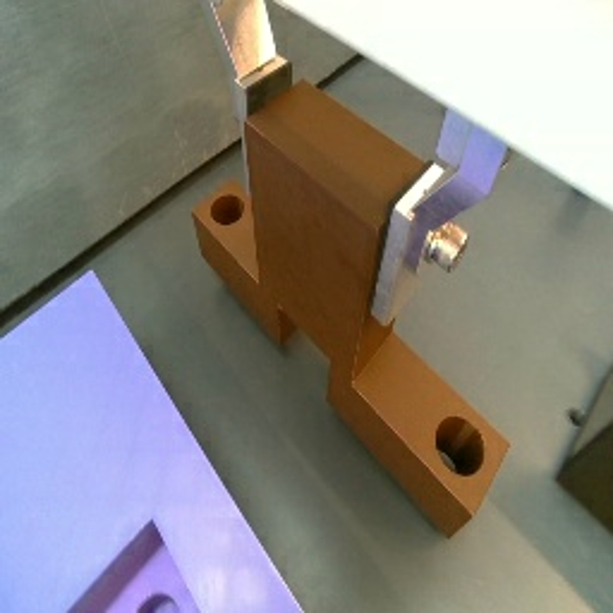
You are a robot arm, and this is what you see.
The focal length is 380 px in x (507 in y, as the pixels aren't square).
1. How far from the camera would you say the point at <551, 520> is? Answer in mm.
The point at <551, 520> sits about 170 mm away.
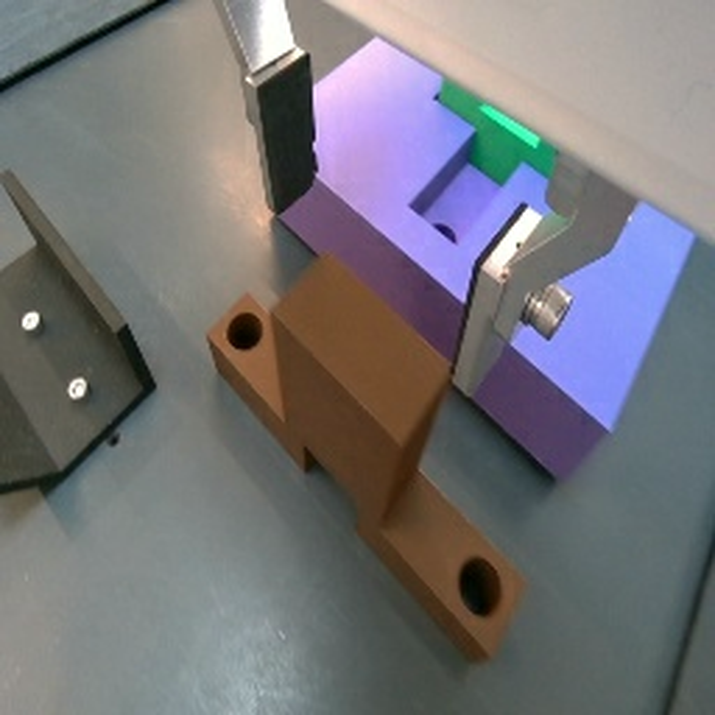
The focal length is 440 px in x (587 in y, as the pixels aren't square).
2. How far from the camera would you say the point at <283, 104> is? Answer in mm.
The point at <283, 104> sits about 144 mm away.
